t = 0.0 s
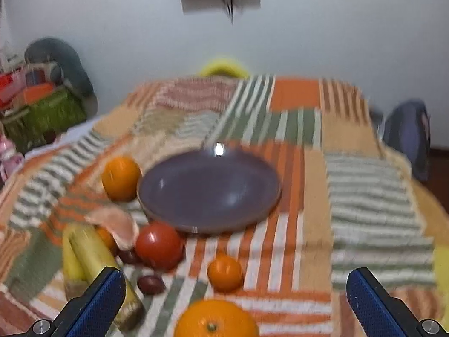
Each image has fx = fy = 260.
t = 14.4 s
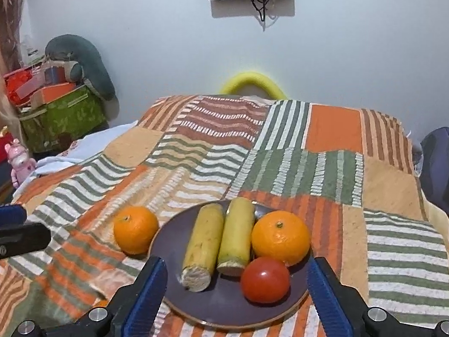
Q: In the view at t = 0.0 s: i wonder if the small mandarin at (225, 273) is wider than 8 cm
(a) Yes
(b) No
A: b
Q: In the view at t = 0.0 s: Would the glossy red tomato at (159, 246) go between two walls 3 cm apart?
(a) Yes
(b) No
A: b
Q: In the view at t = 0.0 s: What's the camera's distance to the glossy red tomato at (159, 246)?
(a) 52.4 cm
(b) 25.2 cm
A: b
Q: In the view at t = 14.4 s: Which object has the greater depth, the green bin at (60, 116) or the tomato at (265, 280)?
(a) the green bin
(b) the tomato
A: a
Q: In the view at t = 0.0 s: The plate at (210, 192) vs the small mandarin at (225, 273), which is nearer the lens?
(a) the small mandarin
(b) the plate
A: a
